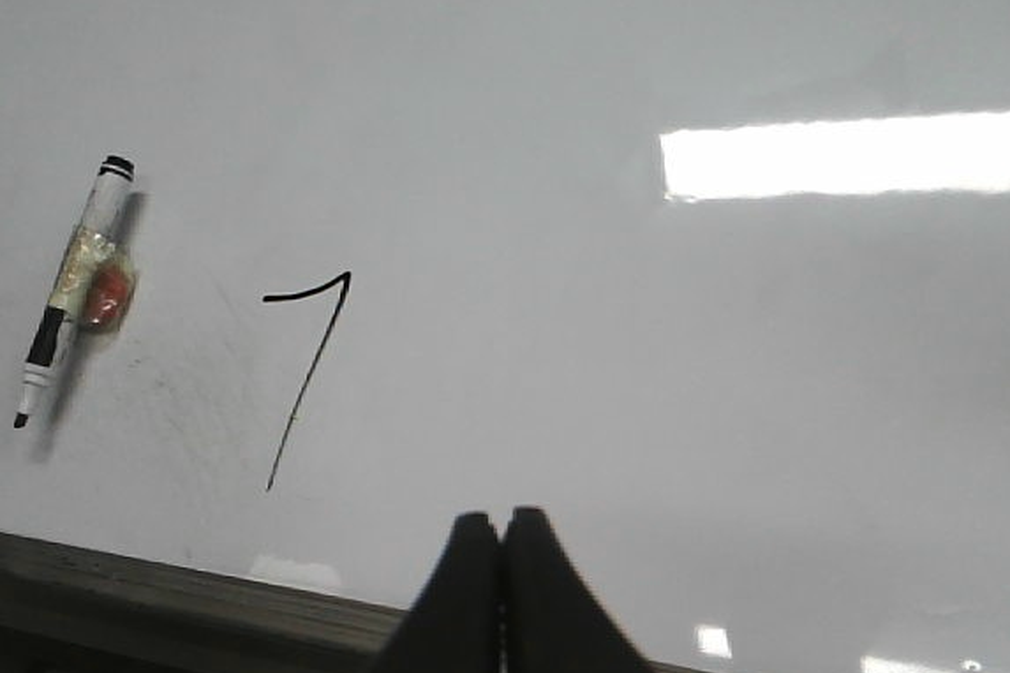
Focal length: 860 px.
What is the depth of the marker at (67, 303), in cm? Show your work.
Physical size ≈ 13.6 cm
Edges: (16, 427), (127, 160)
Size in the image = √((127 − 16)² + (427 − 160)²) = 289 px
Distance = focal length × physical size ÷ size in the image = 860 × 13.6 ÷ 289 = 40.5 cm
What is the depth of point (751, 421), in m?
0.31
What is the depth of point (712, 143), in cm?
34.8
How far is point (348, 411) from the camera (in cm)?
36.9
